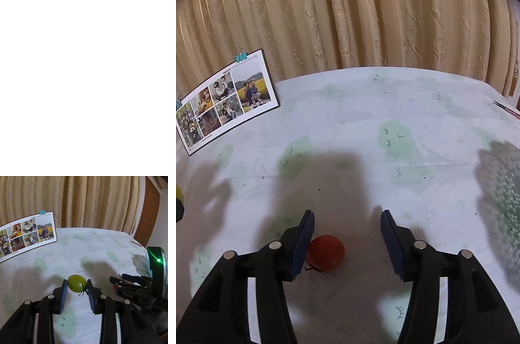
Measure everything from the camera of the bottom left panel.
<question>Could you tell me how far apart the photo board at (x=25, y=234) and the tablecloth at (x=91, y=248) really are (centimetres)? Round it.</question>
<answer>It comes to 28 centimetres.</answer>
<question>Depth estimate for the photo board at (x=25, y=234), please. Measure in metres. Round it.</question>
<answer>About 0.24 metres.</answer>
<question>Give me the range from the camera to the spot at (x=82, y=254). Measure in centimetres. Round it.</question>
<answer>I'd estimate 30 centimetres.</answer>
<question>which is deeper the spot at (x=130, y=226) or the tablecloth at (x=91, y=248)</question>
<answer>The spot at (x=130, y=226) is the farther one.</answer>
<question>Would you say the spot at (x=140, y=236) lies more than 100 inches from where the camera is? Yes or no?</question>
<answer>no</answer>
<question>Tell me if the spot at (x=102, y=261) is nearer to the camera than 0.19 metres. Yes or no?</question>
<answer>no</answer>
